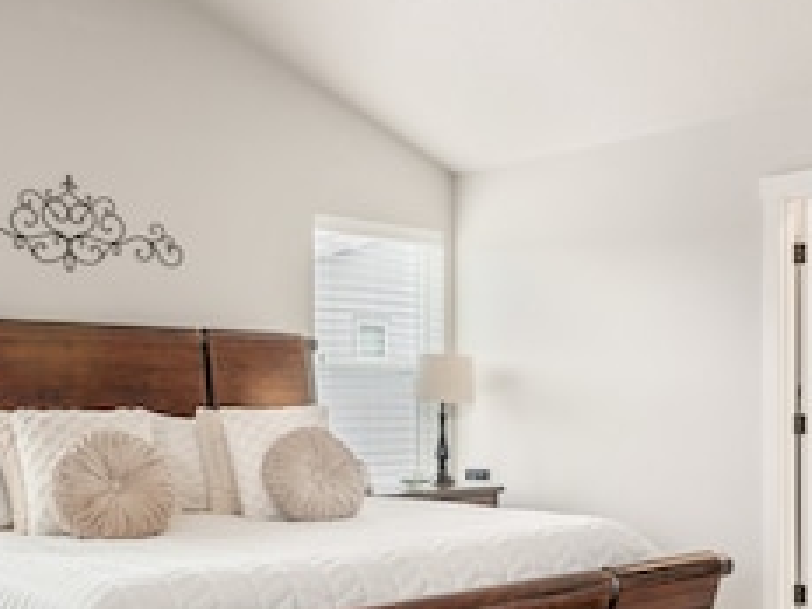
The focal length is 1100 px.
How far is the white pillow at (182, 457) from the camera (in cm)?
429.7
